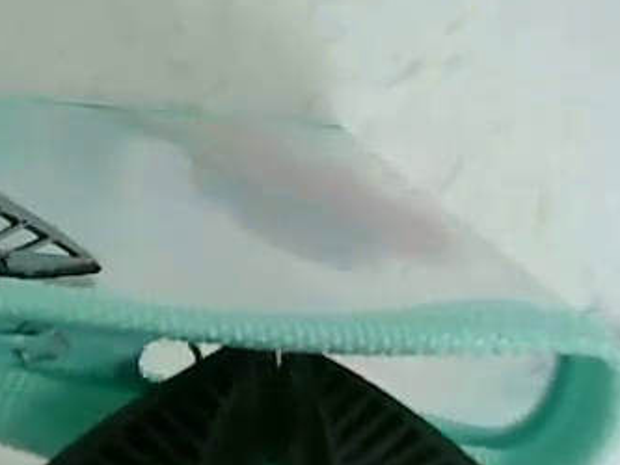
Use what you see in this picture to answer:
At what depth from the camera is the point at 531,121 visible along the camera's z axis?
0.296 meters

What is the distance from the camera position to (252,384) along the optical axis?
126 millimetres

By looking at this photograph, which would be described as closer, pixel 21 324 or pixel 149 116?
pixel 21 324

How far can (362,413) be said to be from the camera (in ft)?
0.378

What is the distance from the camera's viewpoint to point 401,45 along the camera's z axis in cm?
28.7

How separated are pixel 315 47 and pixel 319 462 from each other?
7.57 inches

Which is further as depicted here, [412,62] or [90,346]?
[412,62]

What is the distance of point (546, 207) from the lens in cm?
29.8

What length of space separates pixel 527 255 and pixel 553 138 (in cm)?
4.2

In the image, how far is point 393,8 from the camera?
11.25 inches

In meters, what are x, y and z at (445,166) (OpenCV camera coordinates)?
(0.047, -0.023, 0.291)

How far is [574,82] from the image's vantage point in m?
0.298

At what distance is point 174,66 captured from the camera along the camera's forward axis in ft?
0.902

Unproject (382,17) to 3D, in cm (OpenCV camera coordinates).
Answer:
(2.5, -7.3, 28.5)

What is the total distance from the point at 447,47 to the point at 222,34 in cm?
7.7

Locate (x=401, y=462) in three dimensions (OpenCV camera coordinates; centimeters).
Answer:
(1.1, 2.8, 10.6)

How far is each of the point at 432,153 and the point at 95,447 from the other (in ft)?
0.675

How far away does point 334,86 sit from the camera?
0.284 metres

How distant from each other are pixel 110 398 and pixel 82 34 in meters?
0.170

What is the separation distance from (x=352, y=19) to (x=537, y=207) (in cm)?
9.1

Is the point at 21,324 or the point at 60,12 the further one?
the point at 60,12
